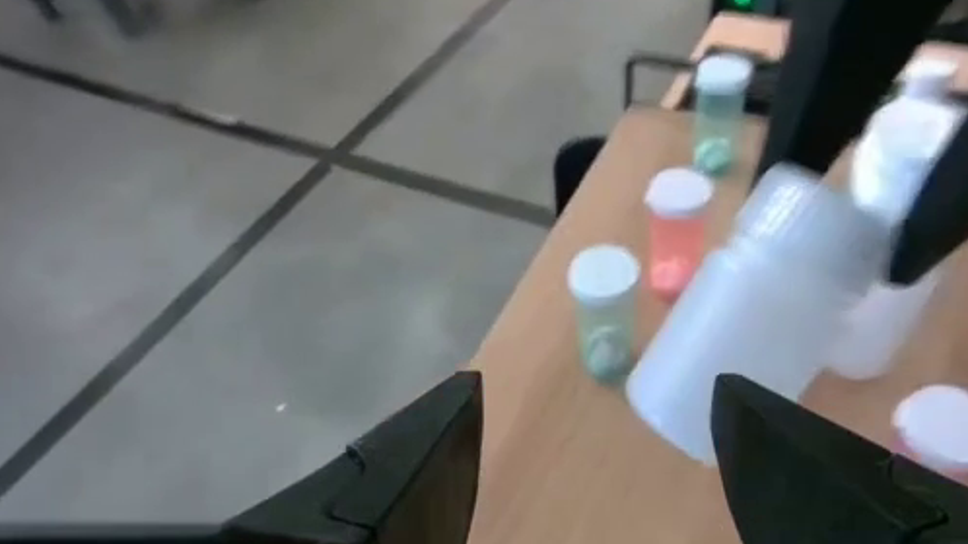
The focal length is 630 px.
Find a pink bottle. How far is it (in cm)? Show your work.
Pixel: (679, 191)
Edge pixels: (650, 235), (704, 235)
Span in the image = 704 − 650 = 54 px
Real span ≈ 2.5 cm
Depth = focal length × real span / span in the image = 630 × 2.5 / 54 = 29.2 cm
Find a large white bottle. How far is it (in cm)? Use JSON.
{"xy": [912, 125], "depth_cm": 24.6}
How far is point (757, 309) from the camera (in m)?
0.133
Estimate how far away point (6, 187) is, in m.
2.102
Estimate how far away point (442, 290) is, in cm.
164.7
